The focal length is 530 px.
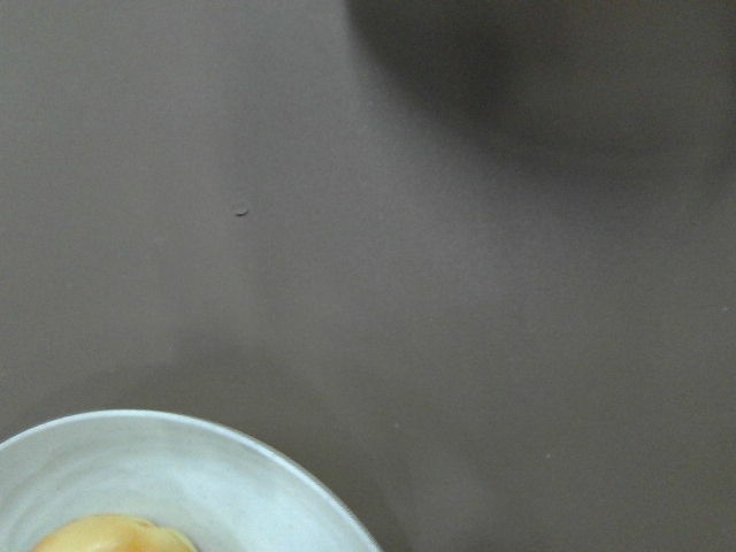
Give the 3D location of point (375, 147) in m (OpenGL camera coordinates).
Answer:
(0.002, 0.046, -0.194)

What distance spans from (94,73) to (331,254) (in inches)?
4.88

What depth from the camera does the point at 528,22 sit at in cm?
18.7

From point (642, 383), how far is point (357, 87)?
0.143m

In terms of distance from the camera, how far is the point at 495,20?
0.620ft

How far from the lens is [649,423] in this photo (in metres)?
0.175

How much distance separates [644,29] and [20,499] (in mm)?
270

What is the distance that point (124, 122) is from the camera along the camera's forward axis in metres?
0.212

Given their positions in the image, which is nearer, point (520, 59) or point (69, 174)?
point (520, 59)

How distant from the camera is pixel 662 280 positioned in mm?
176

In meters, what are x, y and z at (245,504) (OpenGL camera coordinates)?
(-0.042, -0.078, -0.181)

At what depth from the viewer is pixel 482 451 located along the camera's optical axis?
184mm

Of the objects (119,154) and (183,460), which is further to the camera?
(119,154)

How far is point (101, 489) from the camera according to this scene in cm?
18.8

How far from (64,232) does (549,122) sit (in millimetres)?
191

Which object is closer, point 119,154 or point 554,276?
point 554,276

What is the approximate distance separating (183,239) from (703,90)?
0.191 meters

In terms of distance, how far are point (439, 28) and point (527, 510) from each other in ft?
0.564

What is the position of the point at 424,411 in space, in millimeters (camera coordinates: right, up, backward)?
(20, -48, -187)

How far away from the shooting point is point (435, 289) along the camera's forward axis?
18.9cm

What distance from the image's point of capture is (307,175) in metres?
0.198
